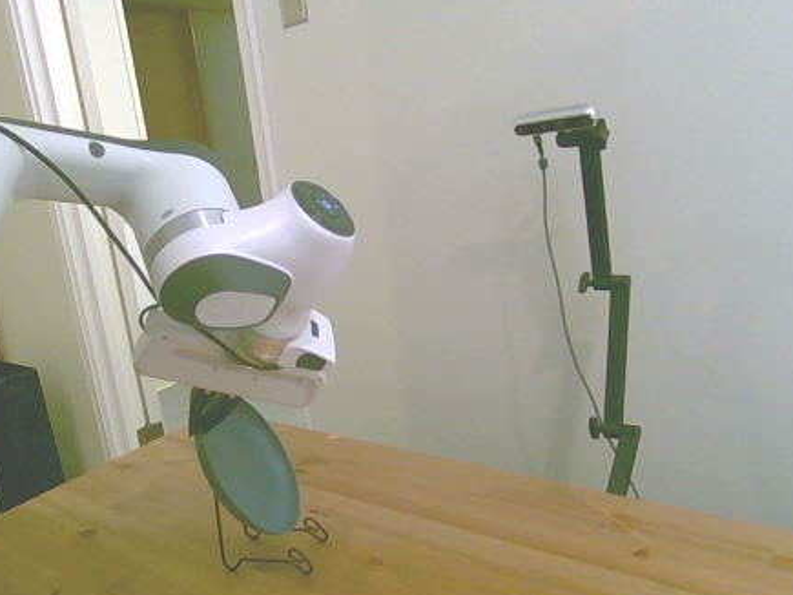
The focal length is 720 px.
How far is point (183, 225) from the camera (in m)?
0.58
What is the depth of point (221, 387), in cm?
75.9
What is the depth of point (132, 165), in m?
0.61
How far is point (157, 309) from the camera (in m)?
0.69
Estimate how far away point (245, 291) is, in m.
0.58
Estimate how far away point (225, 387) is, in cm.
75.9
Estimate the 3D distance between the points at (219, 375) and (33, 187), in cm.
26.7
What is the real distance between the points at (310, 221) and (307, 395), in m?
0.24
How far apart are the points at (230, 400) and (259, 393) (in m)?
0.04
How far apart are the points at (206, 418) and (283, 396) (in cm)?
9.6
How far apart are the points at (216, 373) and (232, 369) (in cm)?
1.7
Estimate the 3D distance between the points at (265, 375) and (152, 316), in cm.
13.4
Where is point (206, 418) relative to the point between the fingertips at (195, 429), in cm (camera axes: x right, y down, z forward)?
1.7, -1.6, -2.8
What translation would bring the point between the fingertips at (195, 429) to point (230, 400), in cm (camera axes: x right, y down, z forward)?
4.7, -3.9, -5.0
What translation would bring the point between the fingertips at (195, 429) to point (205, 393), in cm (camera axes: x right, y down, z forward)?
2.1, -4.8, -6.3
